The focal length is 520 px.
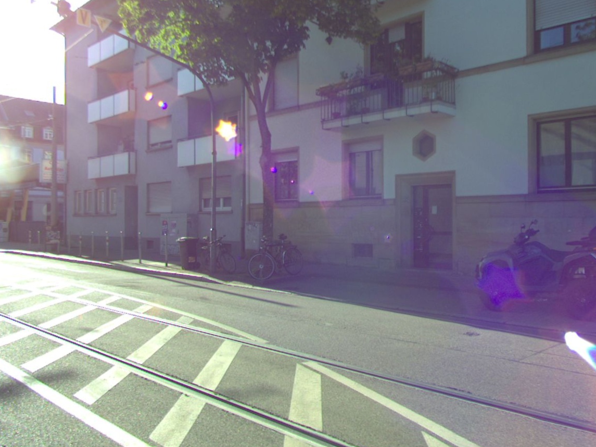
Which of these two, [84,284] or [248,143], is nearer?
[84,284]

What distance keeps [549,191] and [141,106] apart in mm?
19164

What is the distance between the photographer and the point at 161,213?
23594 mm

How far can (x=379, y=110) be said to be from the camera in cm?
1436

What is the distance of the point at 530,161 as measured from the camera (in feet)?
37.0

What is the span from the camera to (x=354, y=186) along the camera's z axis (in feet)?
50.9

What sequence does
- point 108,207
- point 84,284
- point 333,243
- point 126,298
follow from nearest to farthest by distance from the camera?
point 126,298
point 84,284
point 333,243
point 108,207

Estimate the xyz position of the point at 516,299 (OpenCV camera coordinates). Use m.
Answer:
(3.61, 1.23, 8.31)

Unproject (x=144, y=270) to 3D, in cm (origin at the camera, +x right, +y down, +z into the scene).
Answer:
(-481, 143, 1706)

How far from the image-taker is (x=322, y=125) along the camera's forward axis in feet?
52.8

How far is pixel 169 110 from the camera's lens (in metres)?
22.8

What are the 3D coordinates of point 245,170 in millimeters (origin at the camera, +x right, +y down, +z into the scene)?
(-1861, -1865, 18919)

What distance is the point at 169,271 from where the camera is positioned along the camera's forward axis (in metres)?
16.2

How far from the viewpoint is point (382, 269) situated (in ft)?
47.2

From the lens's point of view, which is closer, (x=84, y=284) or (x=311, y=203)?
(x=84, y=284)

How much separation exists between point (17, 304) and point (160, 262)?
9.86 metres

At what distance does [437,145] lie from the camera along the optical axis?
1302cm

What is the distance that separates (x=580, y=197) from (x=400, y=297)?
432 centimetres

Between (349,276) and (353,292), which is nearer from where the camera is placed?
(353,292)

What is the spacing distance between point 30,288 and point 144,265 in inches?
242

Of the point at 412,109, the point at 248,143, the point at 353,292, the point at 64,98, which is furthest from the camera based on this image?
the point at 64,98

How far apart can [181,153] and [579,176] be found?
15.1m

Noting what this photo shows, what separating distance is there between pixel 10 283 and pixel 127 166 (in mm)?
11451
